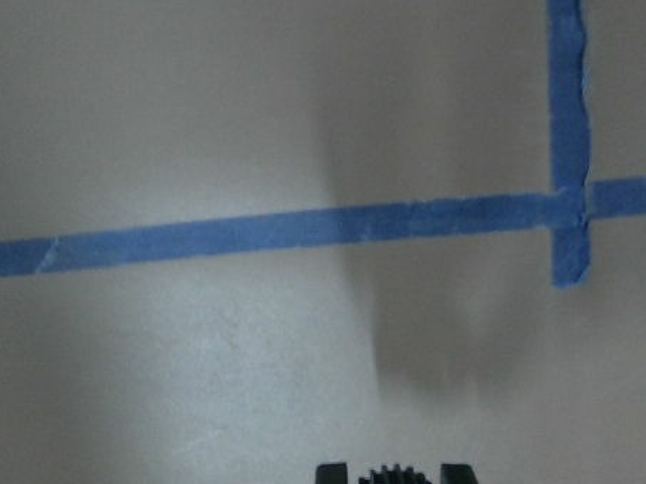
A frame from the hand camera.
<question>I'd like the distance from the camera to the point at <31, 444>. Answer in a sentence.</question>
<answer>The distance from the camera to the point at <31, 444> comes out to 200 mm.</answer>
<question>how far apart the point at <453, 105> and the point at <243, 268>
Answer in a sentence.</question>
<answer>Measured in 3D, the distance from the point at <453, 105> to the point at <243, 268> is 69 mm.</answer>
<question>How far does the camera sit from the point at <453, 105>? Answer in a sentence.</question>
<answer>The z-distance from the camera to the point at <453, 105> is 164 mm.</answer>
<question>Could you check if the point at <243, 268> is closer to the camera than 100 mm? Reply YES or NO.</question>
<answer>NO</answer>
